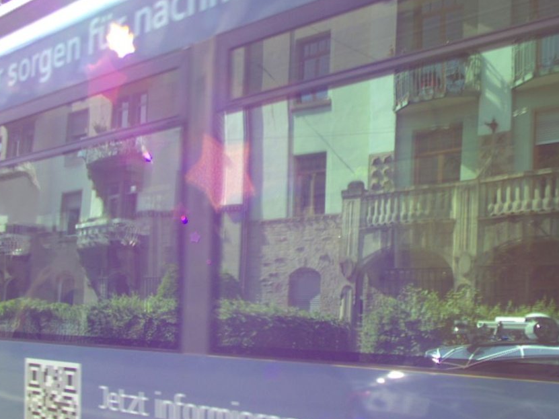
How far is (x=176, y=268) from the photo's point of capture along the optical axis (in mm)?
2801

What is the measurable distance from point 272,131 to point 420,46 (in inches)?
24.6

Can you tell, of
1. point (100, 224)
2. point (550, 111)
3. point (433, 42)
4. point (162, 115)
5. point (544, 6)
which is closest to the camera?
point (544, 6)

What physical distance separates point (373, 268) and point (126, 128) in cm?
137

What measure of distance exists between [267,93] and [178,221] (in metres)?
0.58

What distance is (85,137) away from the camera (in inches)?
124

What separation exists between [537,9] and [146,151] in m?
4.48

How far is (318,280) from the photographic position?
4882 millimetres

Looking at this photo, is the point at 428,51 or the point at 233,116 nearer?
the point at 428,51

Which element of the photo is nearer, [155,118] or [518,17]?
[518,17]

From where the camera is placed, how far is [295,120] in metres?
2.57

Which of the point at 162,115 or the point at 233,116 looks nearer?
the point at 233,116

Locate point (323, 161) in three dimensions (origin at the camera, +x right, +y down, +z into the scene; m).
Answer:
(0.33, -0.36, 5.36)

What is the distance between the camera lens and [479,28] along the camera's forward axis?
215 centimetres

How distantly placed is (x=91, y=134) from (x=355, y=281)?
1537 millimetres

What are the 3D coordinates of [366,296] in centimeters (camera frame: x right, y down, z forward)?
(30, 30, 239)

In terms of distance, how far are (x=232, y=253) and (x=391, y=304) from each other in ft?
2.11

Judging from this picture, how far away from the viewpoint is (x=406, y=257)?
2347 millimetres

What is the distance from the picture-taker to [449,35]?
7.13 ft

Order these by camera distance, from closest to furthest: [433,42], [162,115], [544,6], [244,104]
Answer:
[544,6], [433,42], [244,104], [162,115]

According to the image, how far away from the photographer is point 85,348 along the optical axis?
6.03 meters

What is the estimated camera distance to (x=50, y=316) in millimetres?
3308

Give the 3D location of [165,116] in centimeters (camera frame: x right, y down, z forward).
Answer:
(-51, -39, 295)
